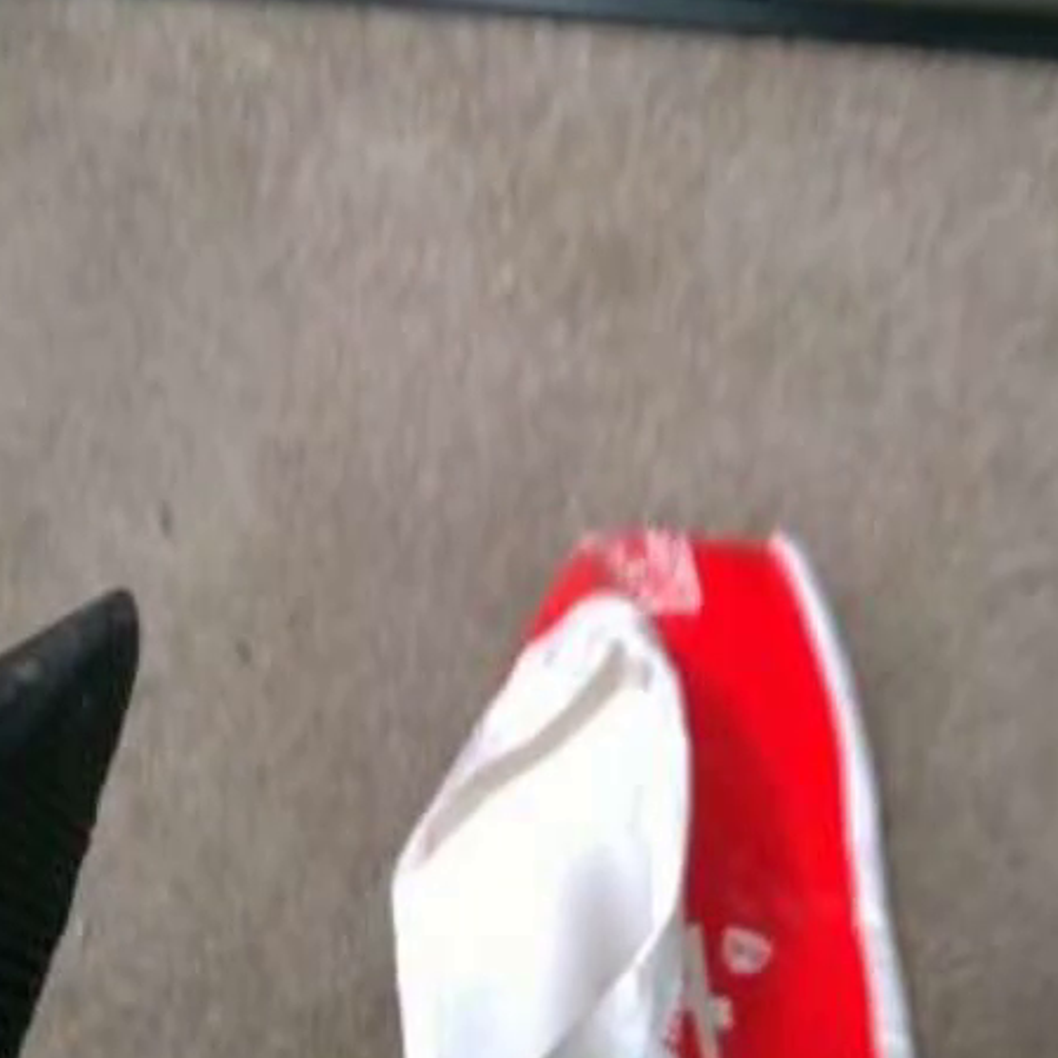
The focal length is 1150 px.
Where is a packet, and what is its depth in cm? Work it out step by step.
Position in the image: (745, 993)
Edges: (399, 998), (893, 936)
Size in the image = sqrt((893 - 399)**2 + (998 - 936)**2) = 498 px
Actual size ~ 9.3 cm
Depth = focal length * actual size / size in the image = 1150 * 9.3 / 498 = 21.5 cm
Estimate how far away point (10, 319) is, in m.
0.321
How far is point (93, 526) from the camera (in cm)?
28.9
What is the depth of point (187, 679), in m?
0.267
